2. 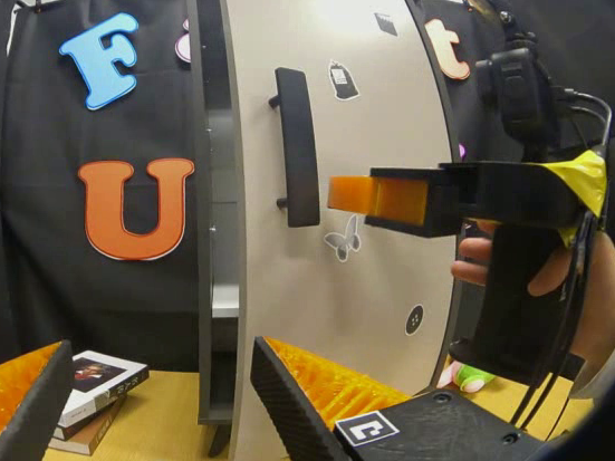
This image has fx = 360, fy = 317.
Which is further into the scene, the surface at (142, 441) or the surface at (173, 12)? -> The surface at (173, 12).
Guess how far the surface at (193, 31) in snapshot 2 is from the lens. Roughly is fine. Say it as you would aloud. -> Forty centimetres.
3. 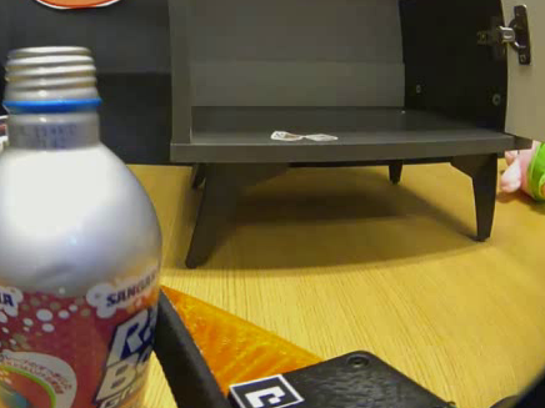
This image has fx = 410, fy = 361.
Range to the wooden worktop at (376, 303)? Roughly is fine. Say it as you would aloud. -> Thirty-four centimetres.
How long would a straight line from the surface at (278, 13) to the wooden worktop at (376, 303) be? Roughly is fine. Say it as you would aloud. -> Forty-two centimetres.
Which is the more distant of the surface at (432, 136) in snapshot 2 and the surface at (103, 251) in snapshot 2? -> The surface at (103, 251) in snapshot 2.
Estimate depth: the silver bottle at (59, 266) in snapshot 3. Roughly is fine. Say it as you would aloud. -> Nine centimetres.
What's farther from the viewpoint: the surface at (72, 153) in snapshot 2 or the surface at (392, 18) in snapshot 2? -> The surface at (72, 153) in snapshot 2.
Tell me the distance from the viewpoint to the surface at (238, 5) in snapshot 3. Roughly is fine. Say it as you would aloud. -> Forty-eight centimetres.
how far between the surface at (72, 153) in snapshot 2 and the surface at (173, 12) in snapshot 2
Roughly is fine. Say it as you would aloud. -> Sixty-one centimetres.
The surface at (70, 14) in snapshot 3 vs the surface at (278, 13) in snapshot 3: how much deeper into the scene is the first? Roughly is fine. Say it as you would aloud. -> Eight centimetres.
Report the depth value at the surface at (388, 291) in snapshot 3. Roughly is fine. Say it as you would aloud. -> Thirty-six centimetres.
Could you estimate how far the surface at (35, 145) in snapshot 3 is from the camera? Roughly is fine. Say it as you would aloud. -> Nine centimetres.
